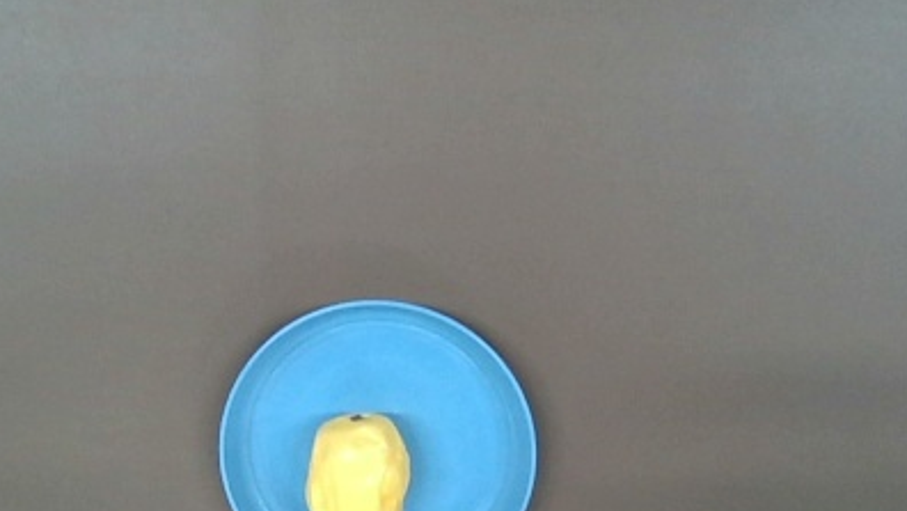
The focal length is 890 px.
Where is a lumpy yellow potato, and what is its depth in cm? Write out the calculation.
Position in the image: (360, 454)
Endpoints: (308, 483), (408, 483)
Apparent span = 408 - 308 = 100 px
Physical span ~ 6.1 cm
Distance from the camera = focal length * physical span / apparent span = 890 * 6.1 / 100 = 54.3 cm
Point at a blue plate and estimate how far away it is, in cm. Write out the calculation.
Position in the image: (390, 358)
Endpoints: (221, 451), (534, 451)
Apparent span = 534 - 221 = 313 px
Physical span ~ 19.8 cm
Distance from the camera = focal length * physical span / apparent span = 890 * 19.8 / 313 = 56.3 cm
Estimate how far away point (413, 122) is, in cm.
53.4
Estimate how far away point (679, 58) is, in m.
0.52
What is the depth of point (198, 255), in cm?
55.7
